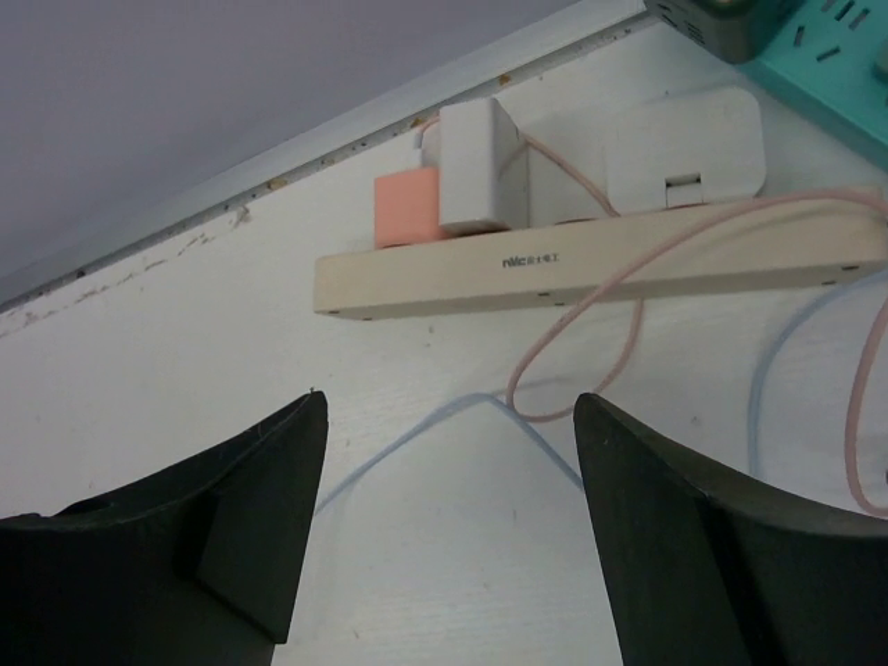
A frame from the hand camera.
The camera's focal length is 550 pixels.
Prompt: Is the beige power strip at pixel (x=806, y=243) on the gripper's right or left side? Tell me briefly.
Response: For the beige power strip at pixel (x=806, y=243), it's right.

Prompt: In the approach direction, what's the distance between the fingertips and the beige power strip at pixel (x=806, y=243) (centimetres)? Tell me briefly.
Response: 7.3 cm more.

